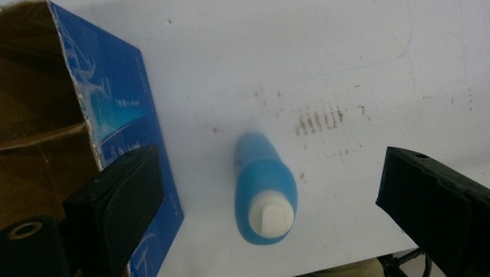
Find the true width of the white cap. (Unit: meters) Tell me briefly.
Around 0.033 m, I'd say.
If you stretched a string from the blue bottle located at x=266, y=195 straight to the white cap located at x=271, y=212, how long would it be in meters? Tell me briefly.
I get 0.014 m.
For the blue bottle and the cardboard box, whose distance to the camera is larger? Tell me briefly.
Farther: the cardboard box
